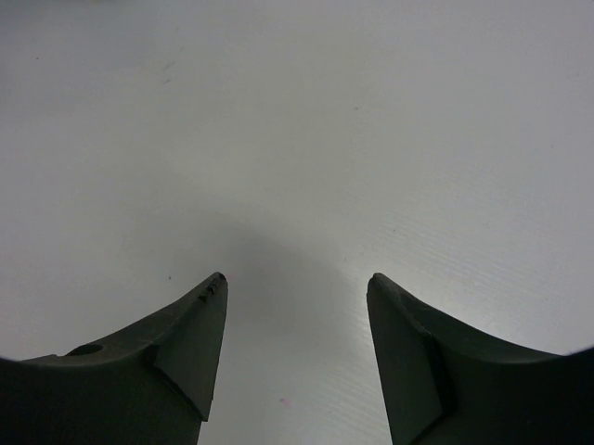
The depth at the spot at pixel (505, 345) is 7.7 cm.
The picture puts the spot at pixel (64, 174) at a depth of 33.2 cm.
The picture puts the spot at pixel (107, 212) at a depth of 32.3 cm.
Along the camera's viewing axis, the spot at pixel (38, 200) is 32.9 cm out.
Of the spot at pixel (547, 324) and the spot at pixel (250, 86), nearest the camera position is the spot at pixel (547, 324).
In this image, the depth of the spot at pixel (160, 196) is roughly 32.3 cm.
